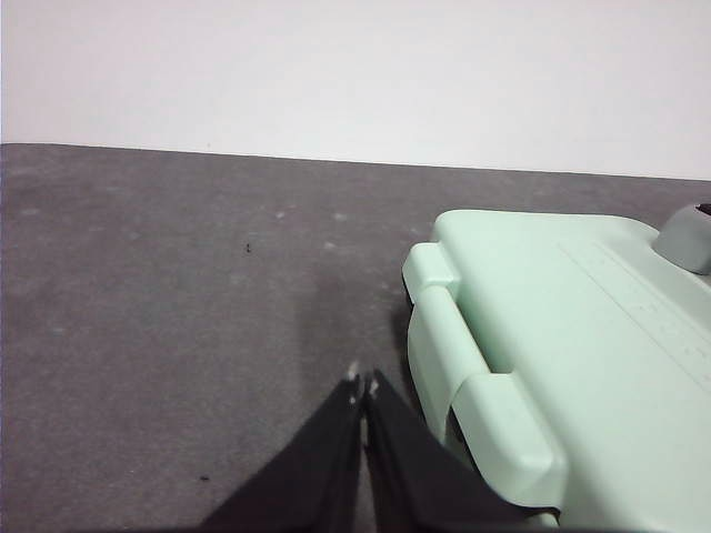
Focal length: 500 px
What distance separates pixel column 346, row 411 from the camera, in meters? 0.097 m
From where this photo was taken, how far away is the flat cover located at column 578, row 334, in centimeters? 23.2 cm
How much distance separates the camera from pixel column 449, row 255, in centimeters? 30.7 cm
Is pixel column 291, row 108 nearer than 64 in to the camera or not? yes
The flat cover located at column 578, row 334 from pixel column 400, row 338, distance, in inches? 6.0 in
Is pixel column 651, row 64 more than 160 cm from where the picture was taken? no
